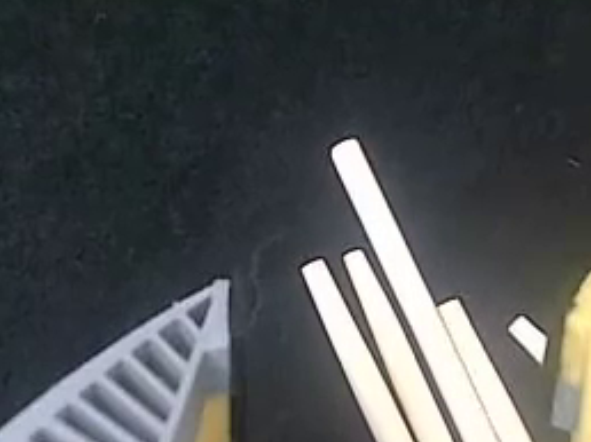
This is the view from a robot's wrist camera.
Between the spot at (120, 390) and the spot at (571, 53), the one that lies farther from the camera is the spot at (571, 53).
The range from the camera to the spot at (335, 383) is 18.0 centimeters.
The camera is separated from the spot at (427, 177) by 19.4 centimeters.
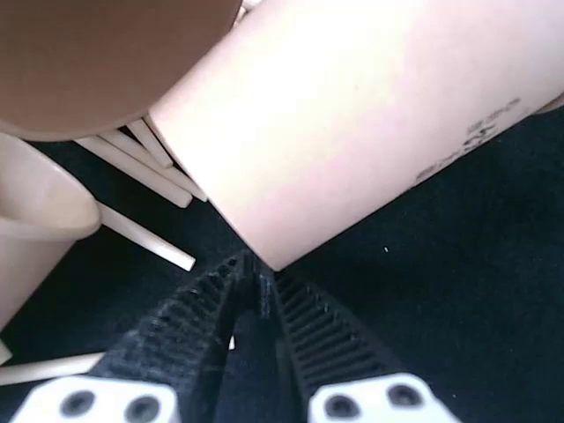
Between the spot at (103, 200) and the spot at (382, 38), the one that lies farther from the camera is the spot at (103, 200).
The range from the camera to the spot at (321, 65) is 7.5 centimeters.
The camera is separated from the spot at (80, 189) by 12.6 centimeters.
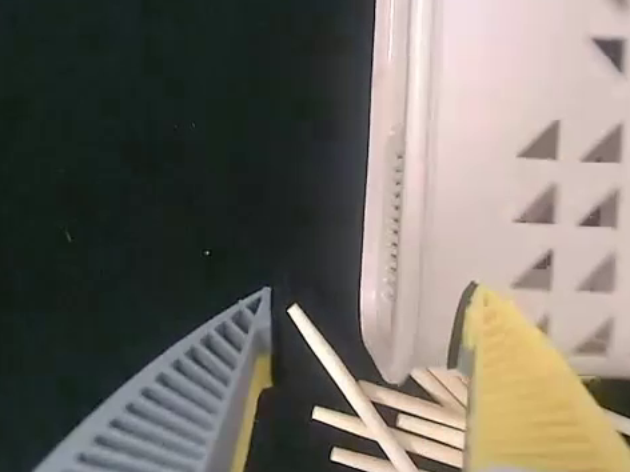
Between the spot at (539, 298) and the spot at (58, 184), the one that lies farther from the camera is the spot at (58, 184).
The range from the camera to the spot at (39, 340) is 20.3 centimeters.
The camera is separated from the spot at (447, 310) by 14.7 centimeters.
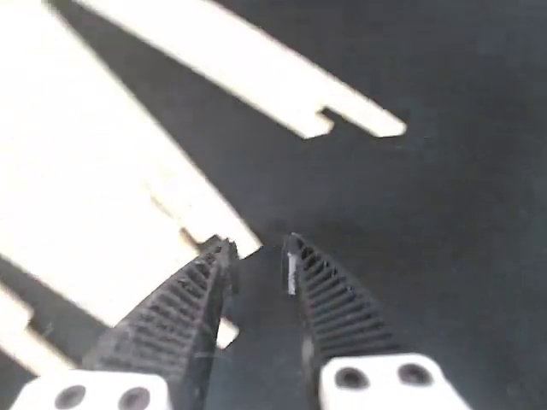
Between the spot at (138, 378) and the spot at (67, 110), the one that lies farther from the camera is the spot at (67, 110).
The range from the camera to the spot at (305, 221) is 14.4 centimeters.
The camera is separated from the spot at (160, 116) by 13.8 centimeters.
